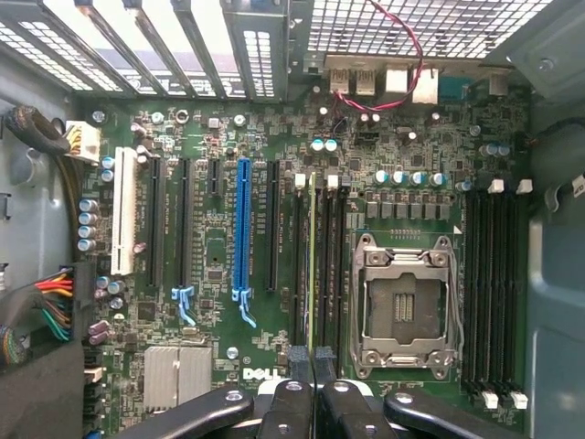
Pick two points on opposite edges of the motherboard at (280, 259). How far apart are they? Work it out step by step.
True size ≈ 30.0 cm
Endpoints: (98, 262), (521, 257)
Size in the image = sqrt((521 - 98)^2 + (262 - 257)^2) = 423 px
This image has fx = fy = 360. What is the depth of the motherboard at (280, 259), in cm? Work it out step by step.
Distance = focal length * true size / size in the image = 360 * 30.0 / 423 = 25.5 cm
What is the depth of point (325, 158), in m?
0.257
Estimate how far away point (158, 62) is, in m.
0.202
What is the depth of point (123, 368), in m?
0.251
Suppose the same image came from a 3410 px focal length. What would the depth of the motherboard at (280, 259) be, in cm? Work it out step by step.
Distance = focal length * true size / size in the image = 3410 * 30.0 / 423 = 241.8 cm
